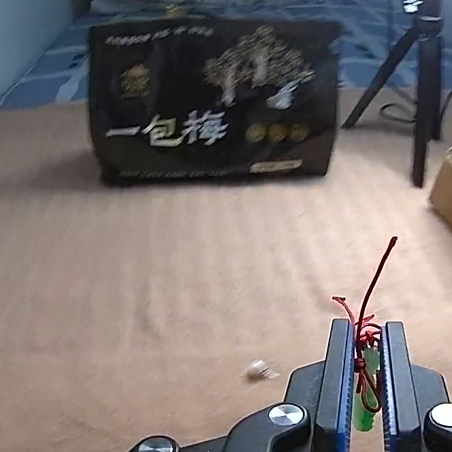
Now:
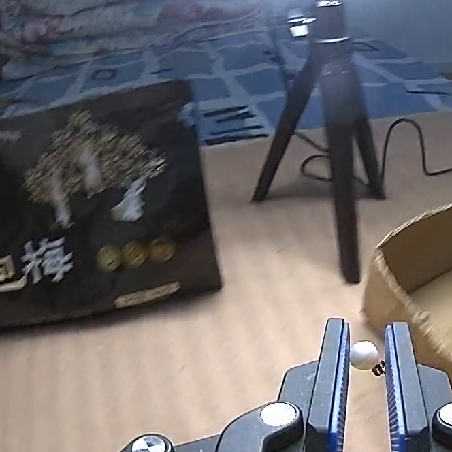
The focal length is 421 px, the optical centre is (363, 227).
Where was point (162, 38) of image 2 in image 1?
[242, 0]
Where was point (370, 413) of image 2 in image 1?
[433, 258]
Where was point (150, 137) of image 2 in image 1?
[306, 55]
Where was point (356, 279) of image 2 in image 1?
[421, 185]
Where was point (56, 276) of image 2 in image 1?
[209, 140]
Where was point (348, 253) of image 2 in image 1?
[418, 166]
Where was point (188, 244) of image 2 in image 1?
[317, 133]
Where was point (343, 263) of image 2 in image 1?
[414, 172]
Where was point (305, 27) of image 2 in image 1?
[415, 6]
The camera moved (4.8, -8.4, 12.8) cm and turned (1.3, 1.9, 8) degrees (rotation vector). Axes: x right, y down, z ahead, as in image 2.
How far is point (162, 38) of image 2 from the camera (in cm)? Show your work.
In image 1: (242, 0)
Lens distortion: too large to triangulate
Estimated depth ≈ 85.0 cm
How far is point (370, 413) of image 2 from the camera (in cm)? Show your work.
In image 1: (433, 258)
Lens distortion: too large to triangulate
Estimated depth ≈ 23.3 cm
